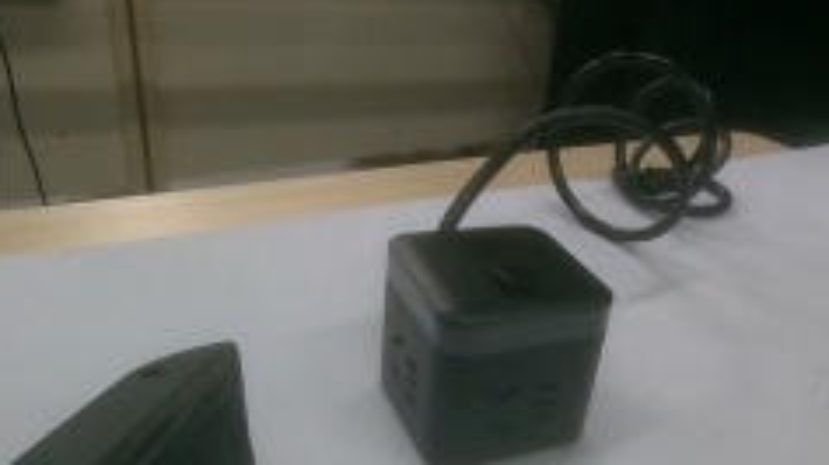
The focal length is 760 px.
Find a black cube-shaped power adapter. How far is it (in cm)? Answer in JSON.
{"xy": [494, 302], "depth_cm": 22.3}
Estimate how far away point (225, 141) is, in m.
1.484
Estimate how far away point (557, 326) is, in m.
0.229
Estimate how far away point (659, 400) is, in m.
0.292
